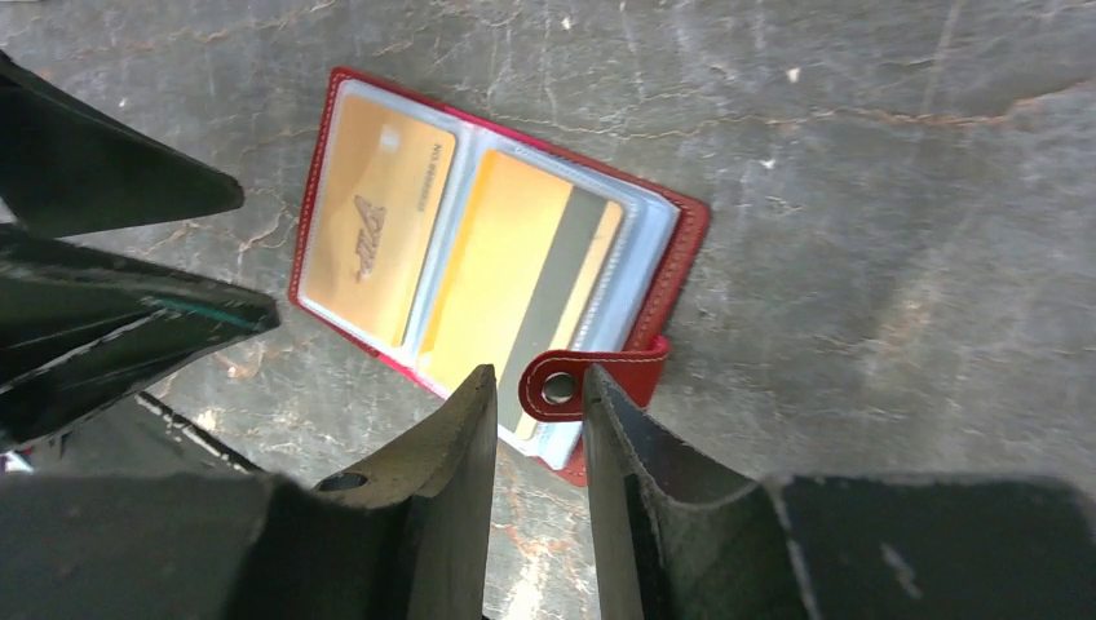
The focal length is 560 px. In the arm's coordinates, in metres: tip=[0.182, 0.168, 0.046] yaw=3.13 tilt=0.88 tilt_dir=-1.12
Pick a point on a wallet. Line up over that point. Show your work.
Wallet: at (493, 252)
Spot straight below the gripper: (539, 374)
Gap right in the picture ≈ -0.035 m
Gap up in the picture ≈ 0.032 m
Picture right, in the arm's axes = (cos(yaw), sin(yaw)) = (cos(3.13), sin(3.13)) = (-1.000, 0.012)
Picture up, in the arm's axes = (-sin(yaw), cos(yaw)) = (-0.012, -1.000)
Move = gap right * picture right + gap up * picture up = -0.035 * (-1.000, 0.012) + 0.032 * (-0.012, -1.000) = (0.035, -0.032) m
Goal = tip + move = (0.182, 0.168) + (0.035, -0.032) = (0.217, 0.136) m
Length of the move = sqrt(0.035^2 + (-0.032)^2) = 0.047 m
Already lined up (within 0.02 m)? 0.047 >= 0.02, so no
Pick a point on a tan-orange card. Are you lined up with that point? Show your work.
Tan-orange card: at (389, 155)
Spot straight below the gripper: (539, 374)
Gap right in the picture ≈ -0.078 m
Gap up in the picture ≈ 0.066 m
Picture right, in the arm's axes = (cos(yaw), sin(yaw)) = (cos(3.13), sin(3.13)) = (-1.000, 0.012)
Picture up, in the arm's axes = (-sin(yaw), cos(yaw)) = (-0.012, -1.000)
Move = gap right * picture right + gap up * picture up = -0.078 * (-1.000, 0.012) + 0.066 * (-0.012, -1.000) = (0.077, -0.067) m
Goal = tip + move = (0.182, 0.168) + (0.077, -0.067) = (0.259, 0.101) m
Length of the move = sqrt(0.077^2 + (-0.067)^2) = 0.102 m
Lined up (within 0.02 m)? 0.102 >= 0.02, so no
